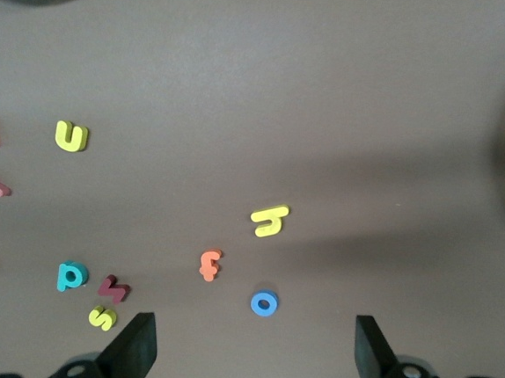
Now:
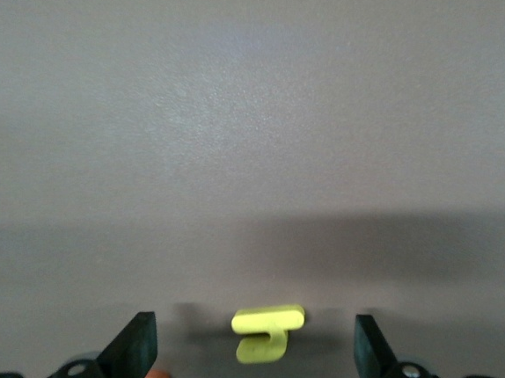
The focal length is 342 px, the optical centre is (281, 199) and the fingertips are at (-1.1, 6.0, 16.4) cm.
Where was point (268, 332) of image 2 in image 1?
[270, 219]
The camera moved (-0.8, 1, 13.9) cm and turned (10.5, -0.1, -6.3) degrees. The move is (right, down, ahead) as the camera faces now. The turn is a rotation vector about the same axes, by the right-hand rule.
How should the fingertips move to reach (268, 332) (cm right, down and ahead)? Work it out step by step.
In image 1: (270, 219)
Lens distortion: small
With the camera's turn undone = (270, 219) rotated by (-10.5, 0.1, 6.3) degrees = (265, 282)
Parallax in y = 282 − 332 = -50 px
Pixels from centre = 282 − 199 = 83 px
Depth = (focal length × move down − pixels from centre × move ahead) / parallax = (342 × 1 − 83 × 13.9) / (-50) = (342 − 1153.7) / (-50) = -811.7 / (-50) = 16.2 cm
Right of the camera = (x − centre x) × depth / focal length = (268 − 281) × 16.2 / 342 = -0.6 cm
Down from the camera = (y − centre y) × depth / focal length = (332 − 199) × 16.2 / 342 = 6.3 cm
From the fingertips = (right, down, depth) − fingertips = (-0.6, 6.3, 16.2) − (-1.1, 6.0, 16.4) = (0.5, 0.3, -0.2) cm
Is that point where the fingertips would close? yes
